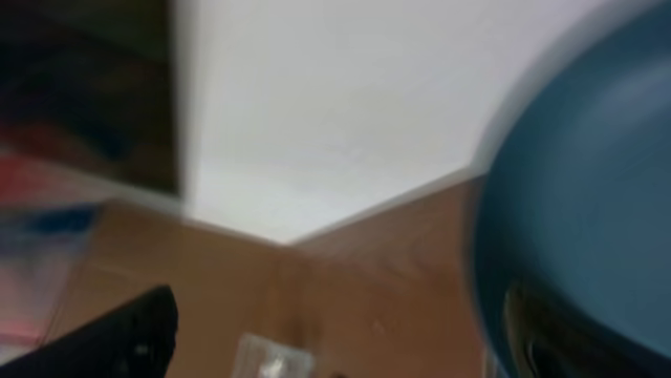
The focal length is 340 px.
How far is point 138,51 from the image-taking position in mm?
1124

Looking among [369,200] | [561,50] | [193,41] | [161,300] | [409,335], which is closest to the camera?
[161,300]

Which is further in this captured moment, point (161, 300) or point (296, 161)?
point (296, 161)

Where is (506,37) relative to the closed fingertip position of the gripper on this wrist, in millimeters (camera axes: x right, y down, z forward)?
(129, -145, 154)

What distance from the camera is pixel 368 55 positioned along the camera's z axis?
0.295 m

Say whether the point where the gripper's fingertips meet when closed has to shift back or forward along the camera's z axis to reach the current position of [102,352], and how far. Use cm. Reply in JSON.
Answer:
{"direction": "back", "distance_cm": 2.9}

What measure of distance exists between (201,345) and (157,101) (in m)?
0.803

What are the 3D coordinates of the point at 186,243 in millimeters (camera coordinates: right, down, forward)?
(-491, 186, 1138)

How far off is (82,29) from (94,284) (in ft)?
2.640

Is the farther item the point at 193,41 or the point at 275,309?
the point at 275,309

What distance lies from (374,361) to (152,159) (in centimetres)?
92.6

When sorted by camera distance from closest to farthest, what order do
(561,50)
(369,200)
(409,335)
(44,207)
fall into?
(561,50) < (409,335) < (369,200) < (44,207)

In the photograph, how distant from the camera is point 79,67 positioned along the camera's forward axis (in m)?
1.063

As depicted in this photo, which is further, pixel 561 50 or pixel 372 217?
pixel 372 217

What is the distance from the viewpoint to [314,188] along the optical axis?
63.5 cm

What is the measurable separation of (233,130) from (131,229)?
0.831 metres

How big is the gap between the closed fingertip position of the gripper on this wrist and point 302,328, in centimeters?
79.8

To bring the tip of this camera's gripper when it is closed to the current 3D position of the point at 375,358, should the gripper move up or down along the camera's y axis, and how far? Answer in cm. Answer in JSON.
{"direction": "down", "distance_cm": 22.2}

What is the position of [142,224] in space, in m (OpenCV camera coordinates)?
(-0.625, 0.120, 1.112)

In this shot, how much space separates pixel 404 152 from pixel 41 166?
112.4 centimetres

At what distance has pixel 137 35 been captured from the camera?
1.133m

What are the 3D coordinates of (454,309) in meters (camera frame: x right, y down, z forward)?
(0.142, 0.141, 0.394)

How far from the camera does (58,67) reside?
3.435 feet

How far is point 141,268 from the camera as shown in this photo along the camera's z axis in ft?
3.522

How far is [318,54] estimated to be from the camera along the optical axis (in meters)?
0.306

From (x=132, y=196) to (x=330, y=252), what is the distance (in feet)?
2.350

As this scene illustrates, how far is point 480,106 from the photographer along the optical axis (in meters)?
0.327
